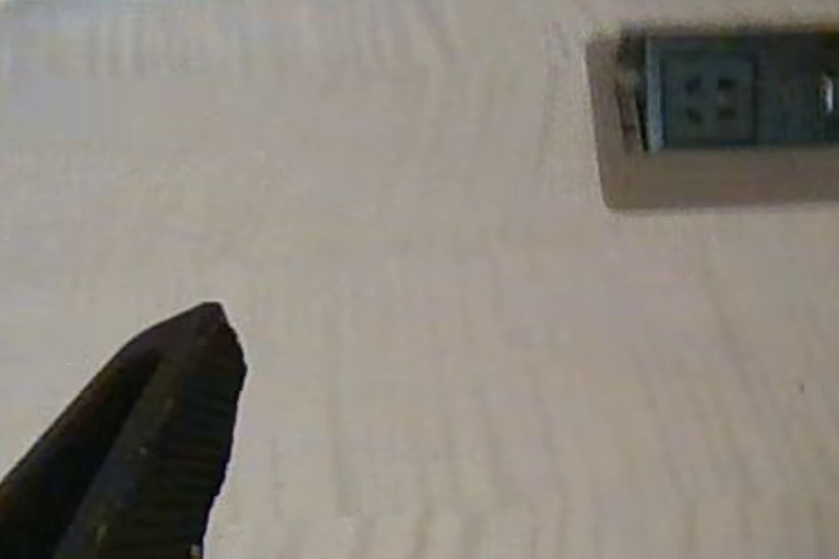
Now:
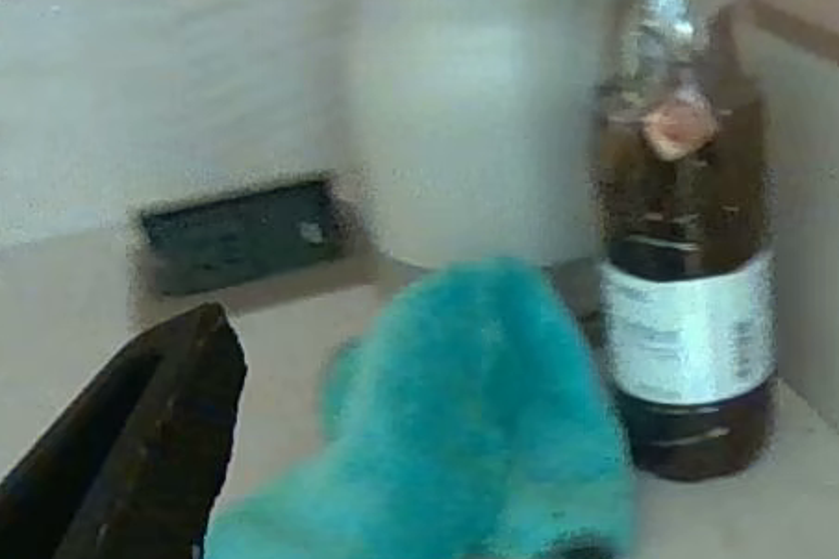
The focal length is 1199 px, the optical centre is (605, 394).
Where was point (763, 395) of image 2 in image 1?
out of view
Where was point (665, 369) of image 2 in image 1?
out of view
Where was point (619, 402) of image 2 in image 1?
out of view
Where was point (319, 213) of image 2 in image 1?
out of view
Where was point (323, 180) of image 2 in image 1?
out of view
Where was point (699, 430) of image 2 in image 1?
out of view
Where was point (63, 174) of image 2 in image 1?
out of view
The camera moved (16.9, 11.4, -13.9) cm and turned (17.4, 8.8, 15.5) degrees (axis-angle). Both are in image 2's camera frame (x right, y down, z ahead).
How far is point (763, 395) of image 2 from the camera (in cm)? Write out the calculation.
Same point in image 1: out of view, so can't triangulate
Estimated depth ≈ 45.9 cm
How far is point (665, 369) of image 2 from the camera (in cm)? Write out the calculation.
Same point in image 1: out of view, so can't triangulate
Estimated depth ≈ 44.1 cm
